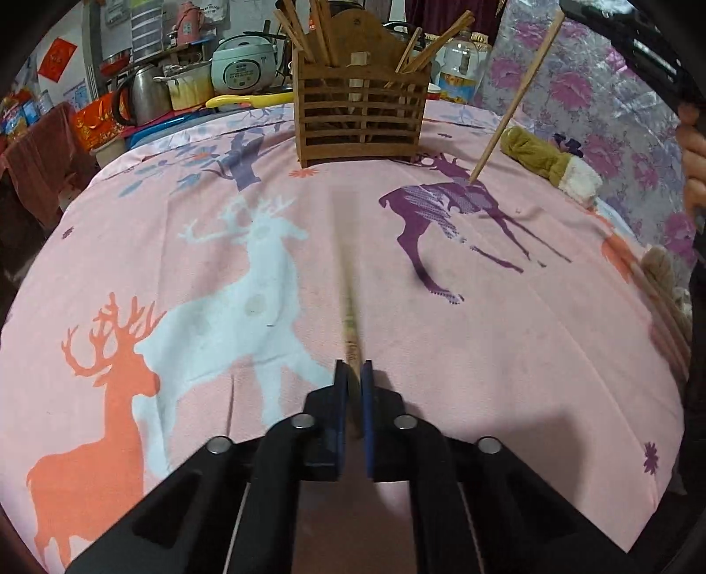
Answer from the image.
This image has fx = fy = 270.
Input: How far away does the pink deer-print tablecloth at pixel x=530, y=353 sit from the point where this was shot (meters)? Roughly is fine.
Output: 0.14 m
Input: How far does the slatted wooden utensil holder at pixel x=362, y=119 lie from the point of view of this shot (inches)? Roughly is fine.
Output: 10 in
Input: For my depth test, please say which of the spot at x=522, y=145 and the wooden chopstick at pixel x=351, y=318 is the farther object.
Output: the spot at x=522, y=145
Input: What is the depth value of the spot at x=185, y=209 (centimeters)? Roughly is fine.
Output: 21 cm
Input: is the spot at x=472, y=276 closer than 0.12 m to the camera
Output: nope
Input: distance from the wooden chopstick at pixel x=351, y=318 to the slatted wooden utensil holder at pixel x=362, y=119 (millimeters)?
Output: 227 mm
